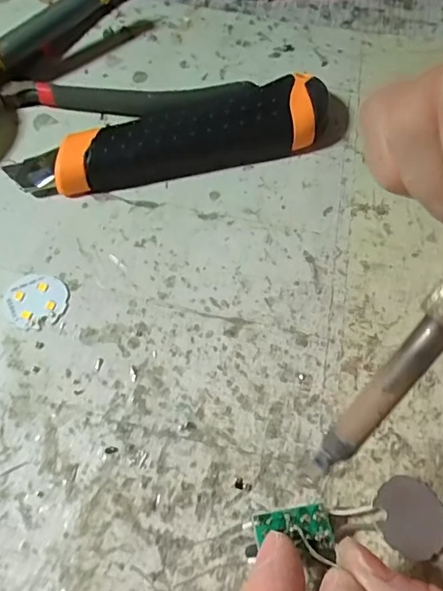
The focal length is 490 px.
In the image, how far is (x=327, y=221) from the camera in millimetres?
218

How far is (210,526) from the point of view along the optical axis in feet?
0.536

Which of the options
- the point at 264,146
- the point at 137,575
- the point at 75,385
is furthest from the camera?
the point at 264,146

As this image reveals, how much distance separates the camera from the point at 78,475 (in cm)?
16.9

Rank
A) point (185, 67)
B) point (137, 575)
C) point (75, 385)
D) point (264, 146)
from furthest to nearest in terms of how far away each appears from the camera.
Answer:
point (185, 67), point (264, 146), point (75, 385), point (137, 575)

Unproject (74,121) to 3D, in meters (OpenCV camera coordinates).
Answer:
(-0.073, -0.086, 0.244)

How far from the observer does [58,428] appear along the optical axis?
176 mm

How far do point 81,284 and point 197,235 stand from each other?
0.053 metres

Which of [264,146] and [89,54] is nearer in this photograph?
[264,146]

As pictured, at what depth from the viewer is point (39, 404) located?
17.9cm

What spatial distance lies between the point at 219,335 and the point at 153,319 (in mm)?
27

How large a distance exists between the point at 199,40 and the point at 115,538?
0.809ft

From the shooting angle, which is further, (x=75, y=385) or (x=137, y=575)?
(x=75, y=385)

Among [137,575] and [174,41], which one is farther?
[174,41]

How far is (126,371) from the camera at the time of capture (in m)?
0.186

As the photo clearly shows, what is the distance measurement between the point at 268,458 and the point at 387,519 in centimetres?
4.2

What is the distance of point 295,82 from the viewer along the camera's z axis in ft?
0.782

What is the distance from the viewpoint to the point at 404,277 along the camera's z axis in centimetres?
20.6

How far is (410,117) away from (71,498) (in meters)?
0.154

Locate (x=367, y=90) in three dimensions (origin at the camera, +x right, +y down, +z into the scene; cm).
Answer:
(7.6, -10.7, 25.4)

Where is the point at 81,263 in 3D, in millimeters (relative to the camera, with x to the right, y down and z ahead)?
(-59, -14, 207)

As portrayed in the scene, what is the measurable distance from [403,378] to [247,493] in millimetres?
77

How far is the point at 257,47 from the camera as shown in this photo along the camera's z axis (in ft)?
0.892
